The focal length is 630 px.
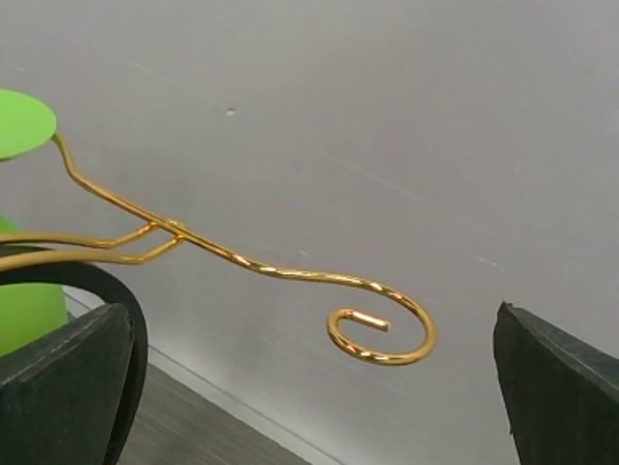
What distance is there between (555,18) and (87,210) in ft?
1.296

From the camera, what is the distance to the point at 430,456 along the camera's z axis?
1.543 feet

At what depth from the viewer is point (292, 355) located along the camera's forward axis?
1.623 ft

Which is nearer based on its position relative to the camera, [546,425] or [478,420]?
[546,425]

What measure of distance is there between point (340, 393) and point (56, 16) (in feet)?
1.171

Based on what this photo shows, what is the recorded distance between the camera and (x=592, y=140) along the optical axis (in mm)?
331

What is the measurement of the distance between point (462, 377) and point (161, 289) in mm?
259

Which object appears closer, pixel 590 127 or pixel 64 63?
pixel 590 127

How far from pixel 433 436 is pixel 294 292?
0.148 m

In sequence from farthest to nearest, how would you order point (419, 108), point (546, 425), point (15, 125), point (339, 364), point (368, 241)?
point (339, 364) > point (368, 241) > point (419, 108) > point (15, 125) > point (546, 425)

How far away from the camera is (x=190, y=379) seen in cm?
54.8

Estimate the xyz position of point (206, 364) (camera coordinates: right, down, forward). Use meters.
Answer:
(-0.090, 0.115, 0.547)

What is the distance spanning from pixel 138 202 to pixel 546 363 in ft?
1.426

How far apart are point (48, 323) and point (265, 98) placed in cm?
19.3

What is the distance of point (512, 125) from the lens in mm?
348

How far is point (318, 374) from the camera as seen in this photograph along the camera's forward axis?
0.491 m

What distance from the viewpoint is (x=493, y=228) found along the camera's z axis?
0.377m

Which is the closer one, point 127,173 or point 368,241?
point 368,241

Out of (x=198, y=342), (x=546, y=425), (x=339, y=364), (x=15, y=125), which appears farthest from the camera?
(x=198, y=342)

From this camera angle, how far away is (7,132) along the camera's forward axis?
306mm

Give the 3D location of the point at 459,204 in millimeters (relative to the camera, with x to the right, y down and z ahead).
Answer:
(91, -17, 381)

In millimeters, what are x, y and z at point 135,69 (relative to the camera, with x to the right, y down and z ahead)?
(-125, -117, 456)

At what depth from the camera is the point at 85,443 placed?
12.2cm
